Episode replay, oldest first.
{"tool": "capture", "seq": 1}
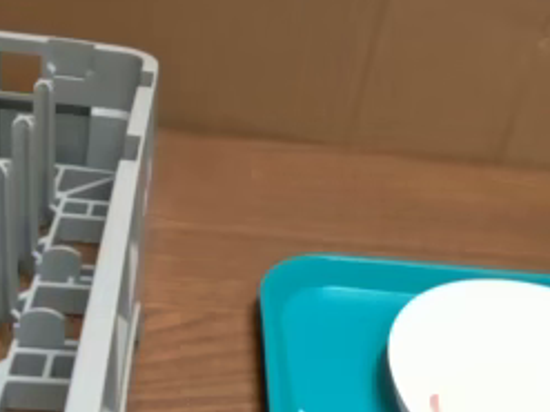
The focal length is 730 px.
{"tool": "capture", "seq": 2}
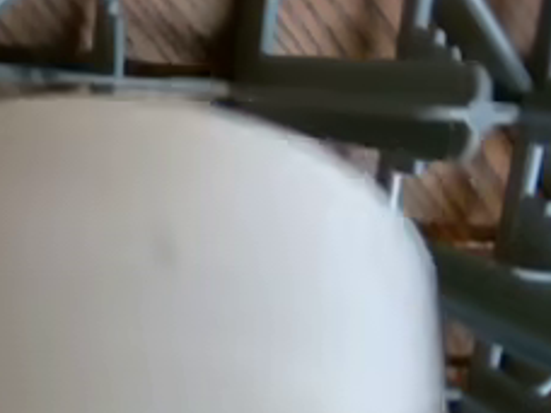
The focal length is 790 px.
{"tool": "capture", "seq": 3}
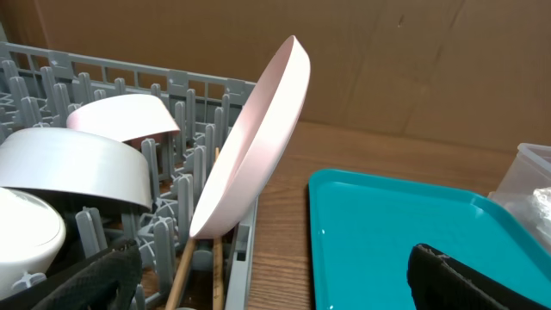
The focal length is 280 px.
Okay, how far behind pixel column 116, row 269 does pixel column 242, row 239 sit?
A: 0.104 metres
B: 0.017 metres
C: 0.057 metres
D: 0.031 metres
A
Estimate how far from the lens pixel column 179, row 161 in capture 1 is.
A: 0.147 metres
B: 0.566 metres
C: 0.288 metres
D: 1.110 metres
B
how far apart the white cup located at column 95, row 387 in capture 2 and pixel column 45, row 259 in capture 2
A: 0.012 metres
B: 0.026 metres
A
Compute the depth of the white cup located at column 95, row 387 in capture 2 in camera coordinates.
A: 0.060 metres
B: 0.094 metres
A
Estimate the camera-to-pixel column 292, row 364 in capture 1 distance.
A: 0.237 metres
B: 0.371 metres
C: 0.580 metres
B
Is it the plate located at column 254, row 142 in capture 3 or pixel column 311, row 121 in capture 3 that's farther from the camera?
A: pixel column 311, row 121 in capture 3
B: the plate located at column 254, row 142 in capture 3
A
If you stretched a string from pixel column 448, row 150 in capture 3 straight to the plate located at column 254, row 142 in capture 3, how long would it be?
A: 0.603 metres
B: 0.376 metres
A
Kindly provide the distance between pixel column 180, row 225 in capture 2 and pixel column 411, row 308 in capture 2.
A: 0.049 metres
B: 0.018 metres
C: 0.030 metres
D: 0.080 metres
C
